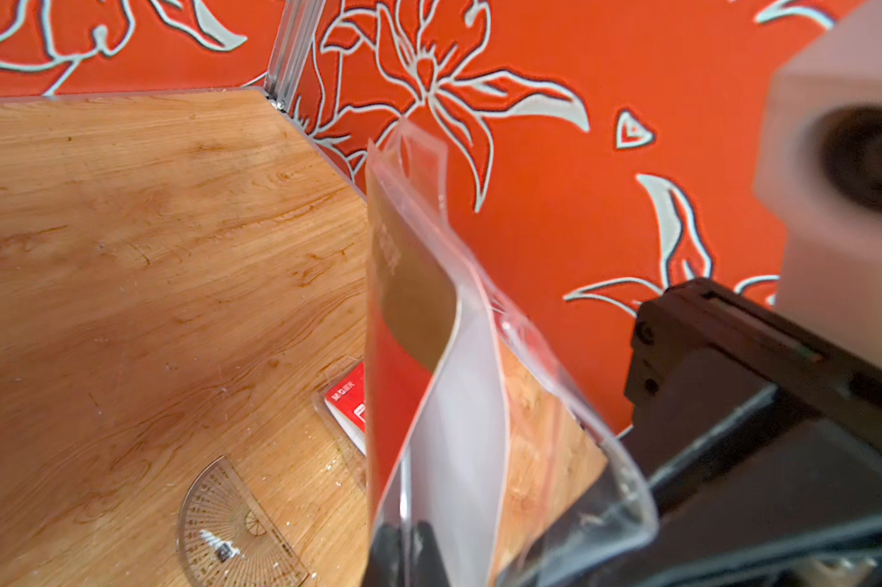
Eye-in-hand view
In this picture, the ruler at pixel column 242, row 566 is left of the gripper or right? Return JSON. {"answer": "left"}
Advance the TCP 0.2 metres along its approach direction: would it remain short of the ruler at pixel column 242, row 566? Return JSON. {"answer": false}
